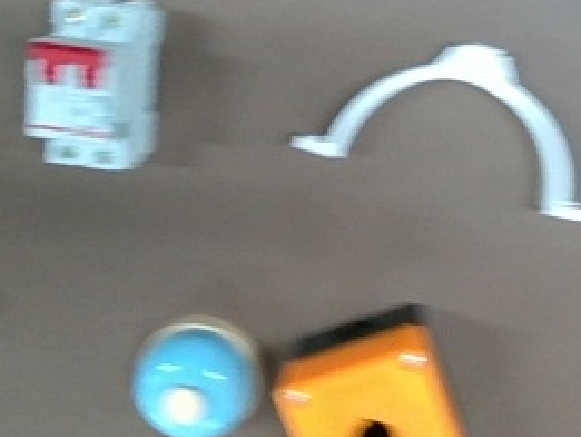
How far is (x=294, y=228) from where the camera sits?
1.518ft

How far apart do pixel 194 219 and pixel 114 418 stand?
0.411ft

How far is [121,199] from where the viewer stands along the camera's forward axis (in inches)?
18.62

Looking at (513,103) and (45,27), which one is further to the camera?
(45,27)

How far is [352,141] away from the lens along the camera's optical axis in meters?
0.446

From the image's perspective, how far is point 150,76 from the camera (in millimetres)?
445

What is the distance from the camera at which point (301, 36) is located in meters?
0.436

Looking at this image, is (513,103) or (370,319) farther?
(370,319)

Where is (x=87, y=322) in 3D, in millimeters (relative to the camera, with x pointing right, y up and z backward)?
(-108, -55, -494)

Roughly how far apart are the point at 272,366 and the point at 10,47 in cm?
21.6

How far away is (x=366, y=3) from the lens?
16.81 inches

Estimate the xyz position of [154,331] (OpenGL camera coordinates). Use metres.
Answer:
(-0.072, -0.060, -0.490)

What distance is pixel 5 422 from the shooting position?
517 mm

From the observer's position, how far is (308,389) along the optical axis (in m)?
0.417

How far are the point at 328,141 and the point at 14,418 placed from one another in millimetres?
241

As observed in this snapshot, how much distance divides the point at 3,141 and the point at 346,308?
20.0 centimetres

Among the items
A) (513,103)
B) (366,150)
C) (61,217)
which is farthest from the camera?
(61,217)

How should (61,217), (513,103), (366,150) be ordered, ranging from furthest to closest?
(61,217), (366,150), (513,103)

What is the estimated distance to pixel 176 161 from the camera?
1.519 ft

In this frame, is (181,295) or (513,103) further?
(181,295)

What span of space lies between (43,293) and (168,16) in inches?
6.52

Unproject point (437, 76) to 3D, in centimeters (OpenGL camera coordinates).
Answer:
(7.2, 6.9, -41.4)

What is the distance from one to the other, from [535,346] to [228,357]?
0.538ft
